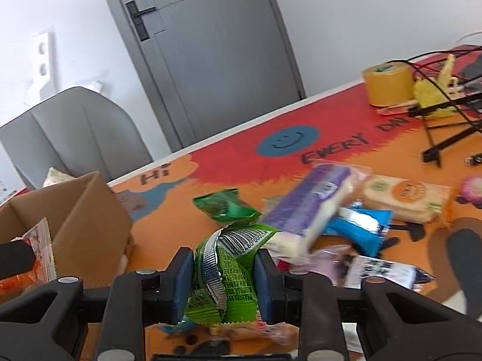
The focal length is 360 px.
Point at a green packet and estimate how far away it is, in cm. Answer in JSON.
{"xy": [223, 296], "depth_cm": 12.3}
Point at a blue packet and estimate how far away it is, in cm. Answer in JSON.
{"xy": [367, 227], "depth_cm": 27.1}
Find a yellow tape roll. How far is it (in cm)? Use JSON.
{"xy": [390, 80], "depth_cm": 46.9}
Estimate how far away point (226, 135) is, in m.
0.61
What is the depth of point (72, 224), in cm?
29.4
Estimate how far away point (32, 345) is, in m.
0.06
